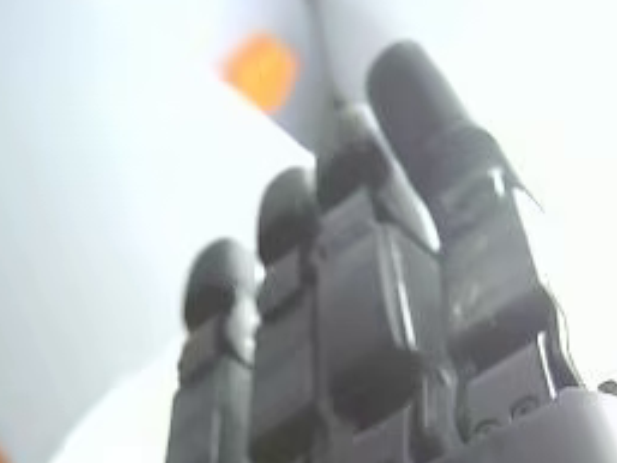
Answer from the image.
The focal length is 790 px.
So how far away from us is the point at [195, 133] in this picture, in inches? ~11in
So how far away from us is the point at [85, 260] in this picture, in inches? ~10in
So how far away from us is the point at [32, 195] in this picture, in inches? ~11in
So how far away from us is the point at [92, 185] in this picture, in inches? ~11in
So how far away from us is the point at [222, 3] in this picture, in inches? ~18in
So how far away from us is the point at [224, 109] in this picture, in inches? ~11in
